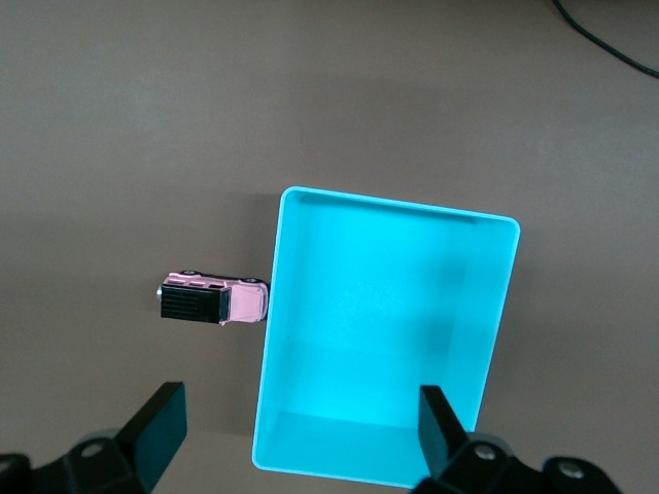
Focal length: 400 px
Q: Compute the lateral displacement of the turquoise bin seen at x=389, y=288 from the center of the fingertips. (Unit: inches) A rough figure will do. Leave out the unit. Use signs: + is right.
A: +3
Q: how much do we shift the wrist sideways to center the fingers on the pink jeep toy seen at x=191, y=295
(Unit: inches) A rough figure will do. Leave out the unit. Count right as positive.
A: -6
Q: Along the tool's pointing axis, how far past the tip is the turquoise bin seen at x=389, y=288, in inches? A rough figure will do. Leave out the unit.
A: 13
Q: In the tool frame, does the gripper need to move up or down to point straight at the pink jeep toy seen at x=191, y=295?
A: down
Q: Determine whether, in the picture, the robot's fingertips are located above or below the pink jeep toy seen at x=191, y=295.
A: below
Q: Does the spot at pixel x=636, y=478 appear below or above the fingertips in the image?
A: below
